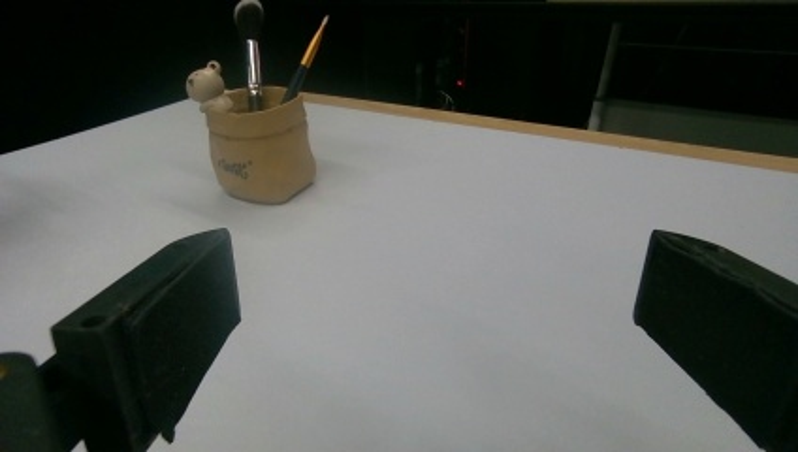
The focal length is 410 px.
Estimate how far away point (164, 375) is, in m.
0.07
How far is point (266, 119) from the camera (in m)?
0.30
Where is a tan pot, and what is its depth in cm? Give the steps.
Position in the image: (262, 157)
Opposite edges: (212, 152), (307, 140)
Size in pixels = sqrt((307 - 212)^2 + (152 - 140)^2) = 96 px
Physical size ≈ 7.5 cm
Depth = focal length * physical size / size in pixels = 410 * 7.5 / 96 = 32.0 cm
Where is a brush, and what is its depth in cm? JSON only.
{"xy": [251, 23], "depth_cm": 31.8}
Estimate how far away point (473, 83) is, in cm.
195.7
